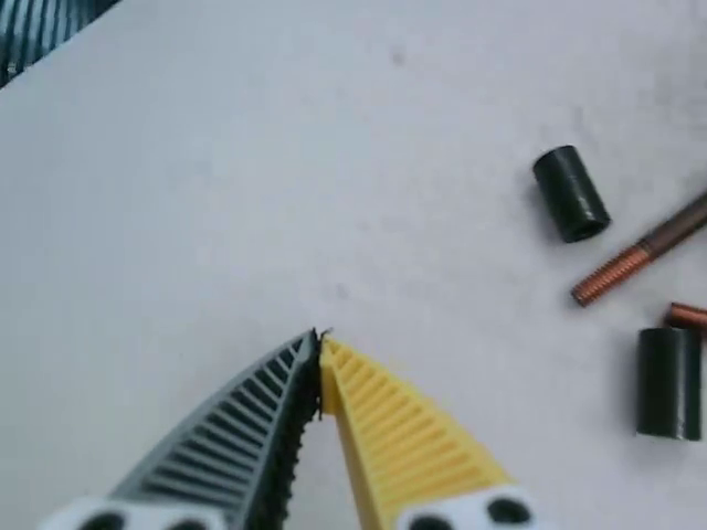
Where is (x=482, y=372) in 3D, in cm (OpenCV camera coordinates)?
(5.0, 4.1, 19.4)

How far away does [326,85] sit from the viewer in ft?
0.997

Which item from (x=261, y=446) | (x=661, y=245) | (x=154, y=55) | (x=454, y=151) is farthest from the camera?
(x=154, y=55)

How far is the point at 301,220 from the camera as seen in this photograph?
0.267 meters

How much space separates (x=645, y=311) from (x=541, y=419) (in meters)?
0.053

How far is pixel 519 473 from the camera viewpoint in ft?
0.578

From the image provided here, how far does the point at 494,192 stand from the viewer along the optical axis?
221 millimetres

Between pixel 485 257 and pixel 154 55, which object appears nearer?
pixel 485 257

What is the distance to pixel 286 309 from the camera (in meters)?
0.249

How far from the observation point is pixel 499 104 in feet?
0.779

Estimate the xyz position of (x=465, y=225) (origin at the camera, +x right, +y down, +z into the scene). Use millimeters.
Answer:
(49, -18, 221)

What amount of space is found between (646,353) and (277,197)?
19.5 cm

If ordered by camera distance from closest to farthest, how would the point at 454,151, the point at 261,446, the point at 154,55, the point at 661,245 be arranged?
1. the point at 261,446
2. the point at 661,245
3. the point at 454,151
4. the point at 154,55

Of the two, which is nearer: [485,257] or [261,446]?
[261,446]

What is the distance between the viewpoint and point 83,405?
293 millimetres

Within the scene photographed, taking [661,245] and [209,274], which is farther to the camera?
[209,274]

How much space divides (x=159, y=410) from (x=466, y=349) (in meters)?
0.165

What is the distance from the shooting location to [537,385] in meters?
0.184

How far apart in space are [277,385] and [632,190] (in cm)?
16.1

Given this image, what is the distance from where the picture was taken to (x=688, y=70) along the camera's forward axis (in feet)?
0.660

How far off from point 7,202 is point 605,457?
50.4cm

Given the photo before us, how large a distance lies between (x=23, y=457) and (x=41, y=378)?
1.91 inches

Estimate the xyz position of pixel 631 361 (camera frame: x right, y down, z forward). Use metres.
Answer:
(0.096, 0.033, 0.174)
